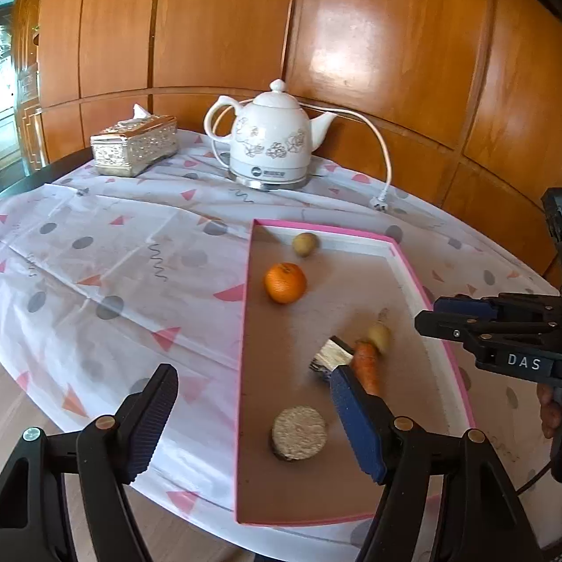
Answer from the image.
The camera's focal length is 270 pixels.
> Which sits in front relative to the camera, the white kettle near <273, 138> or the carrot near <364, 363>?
the carrot
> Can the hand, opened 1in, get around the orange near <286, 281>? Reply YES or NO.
NO
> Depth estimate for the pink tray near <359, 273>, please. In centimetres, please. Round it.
31cm
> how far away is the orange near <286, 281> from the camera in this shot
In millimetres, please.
239mm
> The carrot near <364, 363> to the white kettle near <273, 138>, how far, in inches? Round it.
14in
